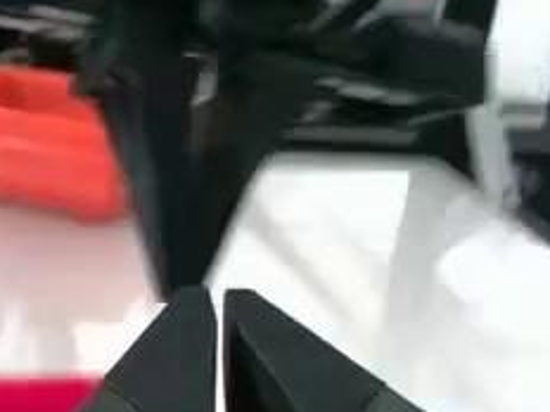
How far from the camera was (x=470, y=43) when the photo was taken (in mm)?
273

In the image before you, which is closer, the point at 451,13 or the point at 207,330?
the point at 207,330

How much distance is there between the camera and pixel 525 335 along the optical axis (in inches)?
18.60

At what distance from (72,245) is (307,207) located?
19.3 centimetres

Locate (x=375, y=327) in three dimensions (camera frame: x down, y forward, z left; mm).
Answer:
(69, 453, -55)

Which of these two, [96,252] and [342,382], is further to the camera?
[96,252]

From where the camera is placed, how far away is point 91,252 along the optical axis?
1.583 ft

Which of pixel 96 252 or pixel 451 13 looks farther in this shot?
pixel 451 13

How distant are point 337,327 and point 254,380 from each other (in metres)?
0.367

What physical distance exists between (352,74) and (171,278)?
85mm

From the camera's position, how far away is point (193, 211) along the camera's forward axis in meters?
0.237

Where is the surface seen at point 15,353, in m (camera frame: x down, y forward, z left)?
(0.075, 0.373, 0.130)

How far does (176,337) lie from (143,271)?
1.287 ft

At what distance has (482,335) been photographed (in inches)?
18.28

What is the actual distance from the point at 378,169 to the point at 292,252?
0.204 meters

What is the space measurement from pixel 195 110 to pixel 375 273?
0.305 m

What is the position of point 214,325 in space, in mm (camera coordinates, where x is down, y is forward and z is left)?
(14, 91, 7)

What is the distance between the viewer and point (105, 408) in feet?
0.222

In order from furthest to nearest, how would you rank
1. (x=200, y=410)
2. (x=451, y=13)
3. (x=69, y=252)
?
1. (x=451, y=13)
2. (x=69, y=252)
3. (x=200, y=410)

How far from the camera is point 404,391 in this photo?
0.401 m

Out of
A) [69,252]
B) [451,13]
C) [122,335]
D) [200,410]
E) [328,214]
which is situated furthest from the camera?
[451,13]

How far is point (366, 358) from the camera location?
0.422m

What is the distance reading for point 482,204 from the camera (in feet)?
2.164
